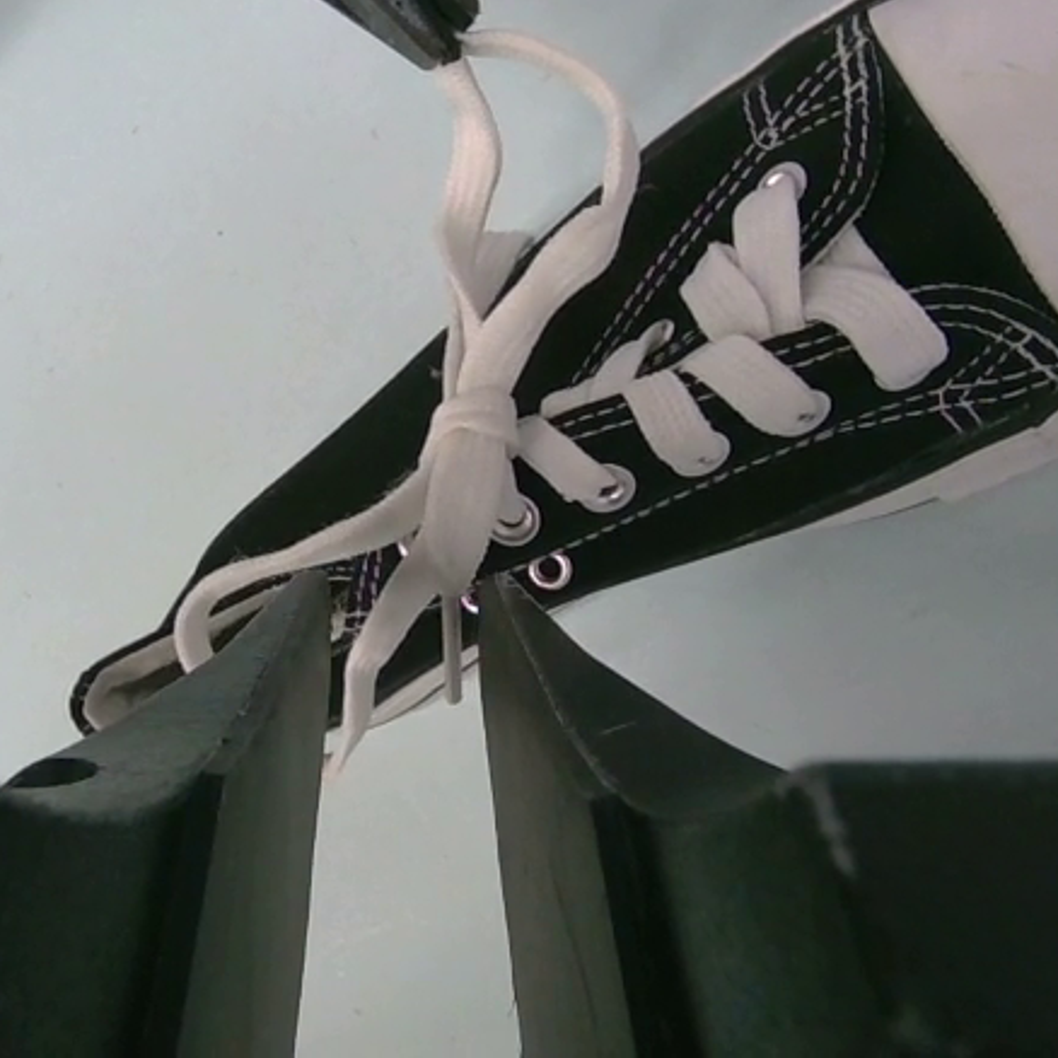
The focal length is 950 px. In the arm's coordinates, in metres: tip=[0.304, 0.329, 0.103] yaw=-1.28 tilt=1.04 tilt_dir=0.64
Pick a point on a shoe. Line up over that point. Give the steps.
Shoe: pixel (873, 286)
Where the gripper would land: (421, 588)
Error right in the picture ≈ 0.067 m
Error up in the picture ≈ 0.046 m
Picture right, in the arm's axes = (cos(yaw), sin(yaw)) = (cos(-1.28), sin(-1.28)) = (0.287, -0.958)
Picture up, in the arm's axes = (-sin(yaw), cos(yaw)) = (0.958, 0.287)
Move = error right × picture right + error up × picture up = 0.067 × (0.287, -0.958) + 0.046 × (0.958, 0.287) = (0.063, -0.051) m
Goal = tip + move = (0.304, 0.329) + (0.063, -0.051) = (0.367, 0.278) m
Distance to move = √(0.063² + (-0.051)²) = 0.081 m
Lined up to begin with (within 0.02 m)? 0.081 ≥ 0.02, so no
